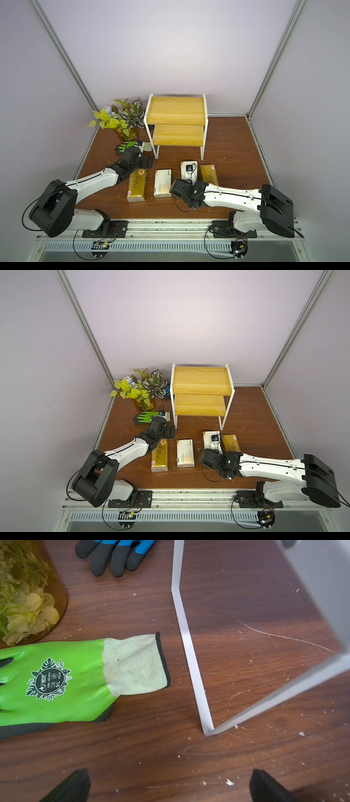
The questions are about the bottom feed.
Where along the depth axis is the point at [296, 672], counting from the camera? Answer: about 223mm
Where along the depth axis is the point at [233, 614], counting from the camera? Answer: about 252mm
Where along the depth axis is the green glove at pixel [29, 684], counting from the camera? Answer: about 164mm
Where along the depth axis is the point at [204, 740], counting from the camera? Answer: about 176mm
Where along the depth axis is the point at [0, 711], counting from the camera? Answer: about 153mm
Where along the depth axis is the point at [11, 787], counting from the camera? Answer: about 140mm
